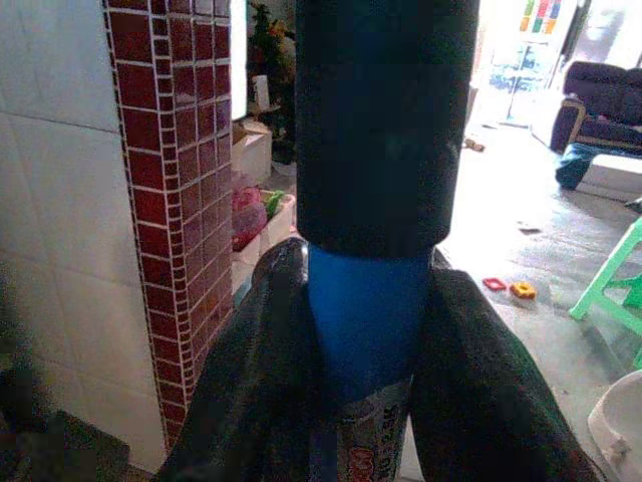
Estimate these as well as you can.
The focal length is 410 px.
Of the two, pixel (176, 316) and pixel (75, 25), which one is farther back? Pixel (176, 316)
In this photo, does pixel (141, 115) lie less than 20 cm from the point the shot was taken from? Nope
How far are pixel (138, 270) and pixel (158, 290) from each other? Round it. 4 cm
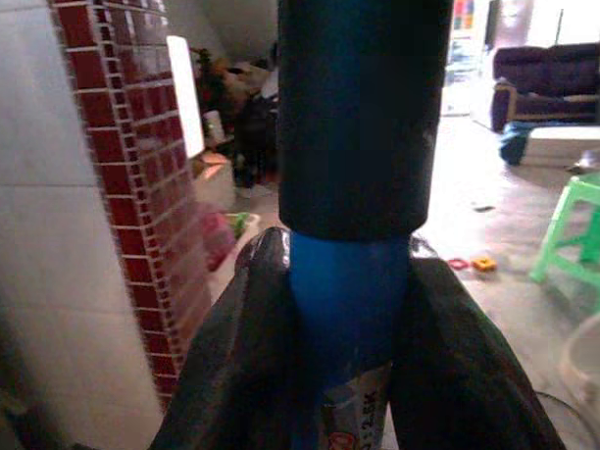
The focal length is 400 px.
Of the two, pixel (151, 325) and pixel (72, 157), which one is farther back? Pixel (151, 325)
In this photo, does pixel (182, 277) lie less than 30 cm from the point the shot was taken from? Nope
How far are pixel (72, 157) and pixel (130, 217) from each other? Round it. 12 cm
